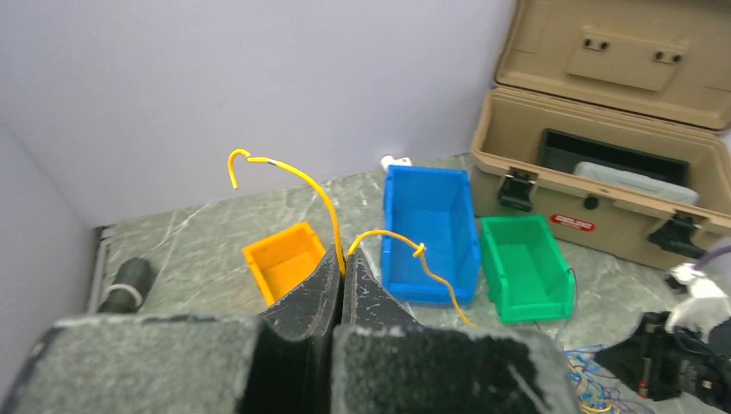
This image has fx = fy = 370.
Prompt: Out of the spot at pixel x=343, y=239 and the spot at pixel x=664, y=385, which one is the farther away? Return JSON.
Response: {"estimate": "spot at pixel x=343, y=239"}

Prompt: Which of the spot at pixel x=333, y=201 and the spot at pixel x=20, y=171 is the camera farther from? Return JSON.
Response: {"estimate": "spot at pixel x=333, y=201"}

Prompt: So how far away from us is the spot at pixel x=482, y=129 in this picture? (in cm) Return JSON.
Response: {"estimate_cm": 70.6}

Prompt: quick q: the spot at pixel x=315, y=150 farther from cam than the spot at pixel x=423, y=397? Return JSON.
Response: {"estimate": true}

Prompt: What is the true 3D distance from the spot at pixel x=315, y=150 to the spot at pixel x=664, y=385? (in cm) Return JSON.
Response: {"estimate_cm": 66.3}

